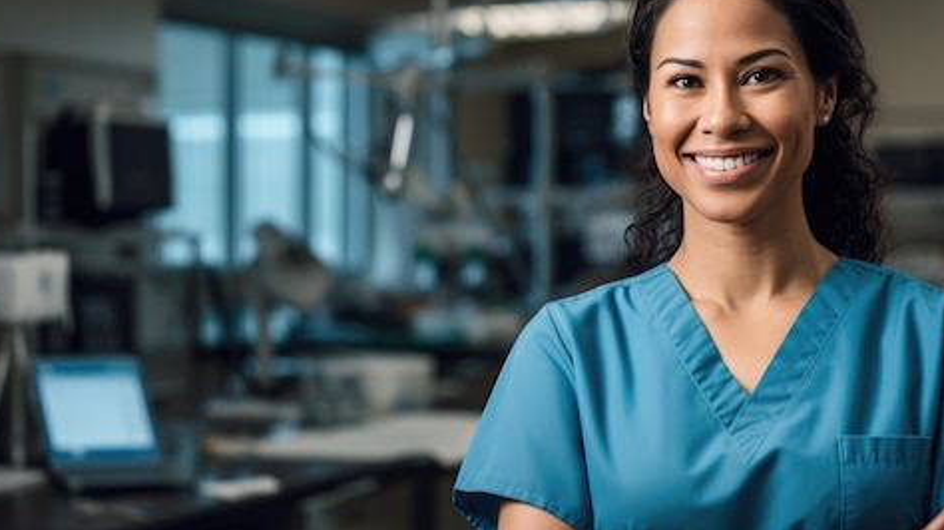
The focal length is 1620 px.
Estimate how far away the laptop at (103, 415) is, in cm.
318.2
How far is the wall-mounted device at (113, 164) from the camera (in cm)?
400.0
